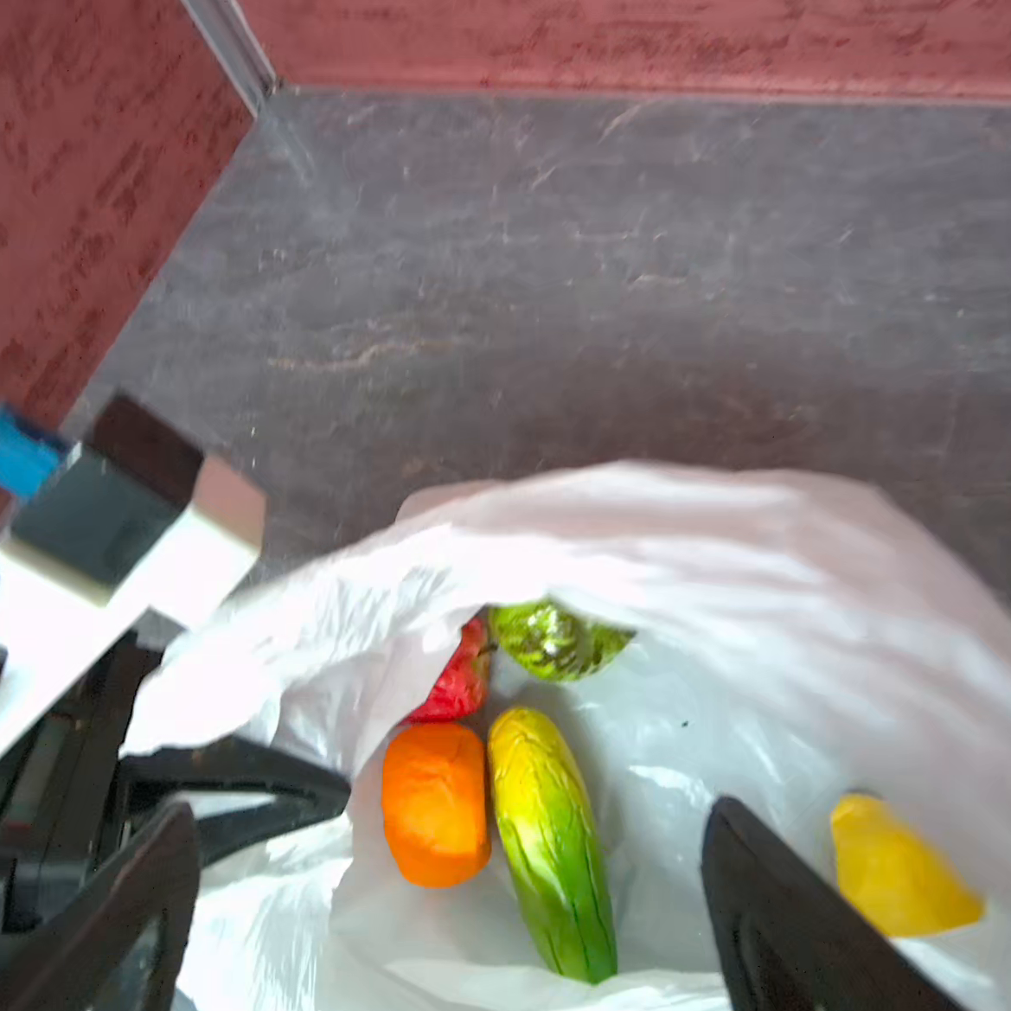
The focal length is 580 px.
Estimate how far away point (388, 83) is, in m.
0.621
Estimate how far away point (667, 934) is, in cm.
28.8
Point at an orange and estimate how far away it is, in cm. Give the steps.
Position in the image: (438, 754)
Opposite edges: (383, 808), (485, 802)
Apparent span = √((485 - 383)² + (808 - 802)²) = 102 px
Physical span ≈ 5.3 cm
Distance = focal length · physical span / apparent span = 580 · 5.3 / 102 = 30.1 cm
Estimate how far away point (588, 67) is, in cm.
52.0
